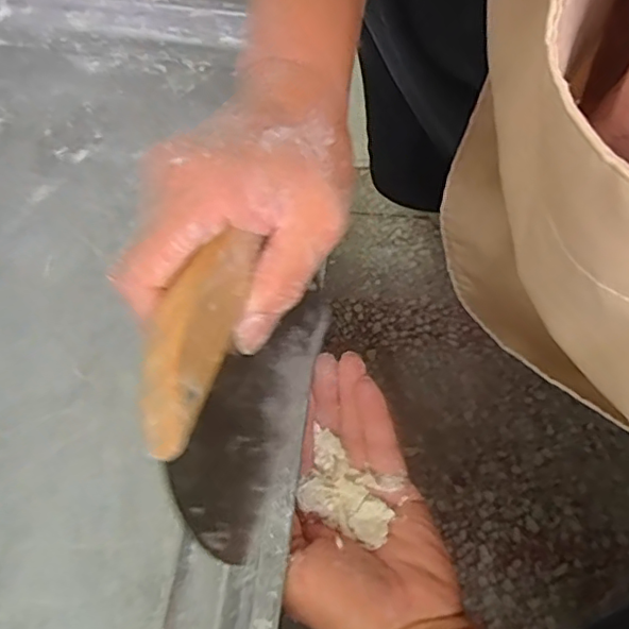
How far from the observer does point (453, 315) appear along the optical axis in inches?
27.49

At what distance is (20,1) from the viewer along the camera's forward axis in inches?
20.44

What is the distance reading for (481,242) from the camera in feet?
1.36

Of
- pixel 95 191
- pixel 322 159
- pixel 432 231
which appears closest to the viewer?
pixel 322 159

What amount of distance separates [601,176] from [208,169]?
0.473 ft

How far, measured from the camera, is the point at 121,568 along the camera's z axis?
311 millimetres

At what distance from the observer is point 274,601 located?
11.23 inches

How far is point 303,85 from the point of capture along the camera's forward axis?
25.6 cm

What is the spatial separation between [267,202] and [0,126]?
1.119ft

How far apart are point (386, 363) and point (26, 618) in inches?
17.35

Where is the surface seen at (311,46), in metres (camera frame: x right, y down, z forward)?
(-0.001, -0.115, 0.259)

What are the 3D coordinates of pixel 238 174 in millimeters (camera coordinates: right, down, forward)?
(-28, -52, 225)

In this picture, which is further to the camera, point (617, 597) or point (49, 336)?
point (617, 597)

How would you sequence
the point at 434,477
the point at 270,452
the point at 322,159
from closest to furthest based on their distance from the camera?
the point at 322,159 → the point at 270,452 → the point at 434,477

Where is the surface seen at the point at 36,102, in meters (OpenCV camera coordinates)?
(-0.224, -0.171, 0.486)

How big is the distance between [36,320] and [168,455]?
22.4 centimetres

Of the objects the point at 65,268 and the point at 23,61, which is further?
the point at 23,61

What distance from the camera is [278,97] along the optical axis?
0.25 metres

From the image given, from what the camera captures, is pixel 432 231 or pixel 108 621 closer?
pixel 108 621

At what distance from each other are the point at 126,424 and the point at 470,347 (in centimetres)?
42.9

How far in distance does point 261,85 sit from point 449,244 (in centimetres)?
19.0

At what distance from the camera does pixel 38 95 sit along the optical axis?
1.608 ft

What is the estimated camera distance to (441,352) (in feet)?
2.21
